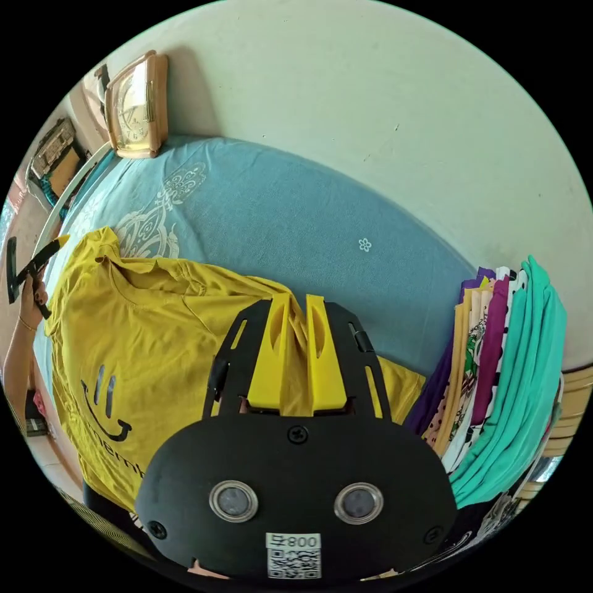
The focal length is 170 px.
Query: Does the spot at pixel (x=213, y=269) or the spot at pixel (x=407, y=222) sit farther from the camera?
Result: the spot at pixel (x=407, y=222)
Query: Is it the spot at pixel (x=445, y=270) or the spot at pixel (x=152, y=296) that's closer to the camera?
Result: the spot at pixel (x=152, y=296)
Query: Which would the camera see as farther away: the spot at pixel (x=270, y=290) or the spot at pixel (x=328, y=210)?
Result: the spot at pixel (x=328, y=210)
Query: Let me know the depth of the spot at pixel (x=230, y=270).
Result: 229 mm
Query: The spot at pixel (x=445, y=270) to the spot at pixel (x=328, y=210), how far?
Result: 251 mm
